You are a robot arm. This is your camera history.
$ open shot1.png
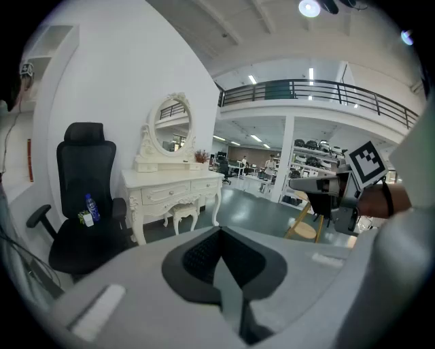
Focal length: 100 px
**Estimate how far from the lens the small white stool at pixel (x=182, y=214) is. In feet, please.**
3.1 feet

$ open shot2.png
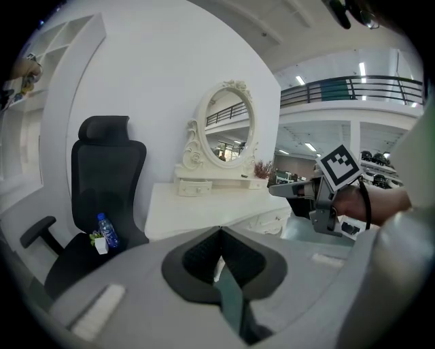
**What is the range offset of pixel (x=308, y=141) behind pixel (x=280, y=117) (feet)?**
1.9 feet

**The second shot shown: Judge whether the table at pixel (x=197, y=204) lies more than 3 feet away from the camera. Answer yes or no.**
no

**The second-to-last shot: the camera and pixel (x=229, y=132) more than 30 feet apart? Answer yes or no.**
no

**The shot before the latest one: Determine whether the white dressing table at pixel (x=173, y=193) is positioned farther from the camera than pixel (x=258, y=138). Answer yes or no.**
no

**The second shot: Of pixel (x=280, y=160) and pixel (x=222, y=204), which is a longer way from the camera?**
pixel (x=280, y=160)

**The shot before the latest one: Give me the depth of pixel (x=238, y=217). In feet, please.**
5.5 feet

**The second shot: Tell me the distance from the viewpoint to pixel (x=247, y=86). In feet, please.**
2.2 feet

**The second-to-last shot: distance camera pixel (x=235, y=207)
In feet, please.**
6.9 feet

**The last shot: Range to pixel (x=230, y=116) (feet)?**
2.4 feet

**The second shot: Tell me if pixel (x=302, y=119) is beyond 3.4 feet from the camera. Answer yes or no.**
yes

